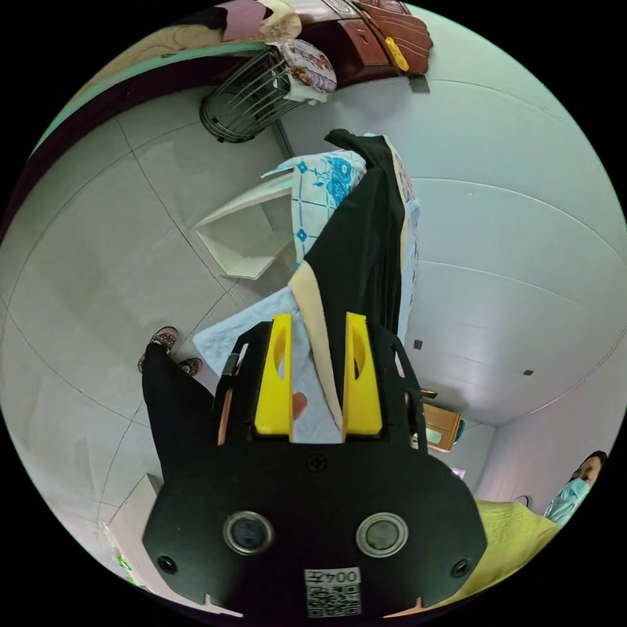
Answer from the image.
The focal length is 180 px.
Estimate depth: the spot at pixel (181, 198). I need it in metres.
0.792 metres.
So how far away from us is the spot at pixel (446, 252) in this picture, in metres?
1.253 metres.
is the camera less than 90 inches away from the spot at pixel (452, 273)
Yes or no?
Yes.
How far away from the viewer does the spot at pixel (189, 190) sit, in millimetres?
810 millimetres.
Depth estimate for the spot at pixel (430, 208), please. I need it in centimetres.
106.3 centimetres.
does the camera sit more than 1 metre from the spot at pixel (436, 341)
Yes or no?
Yes.
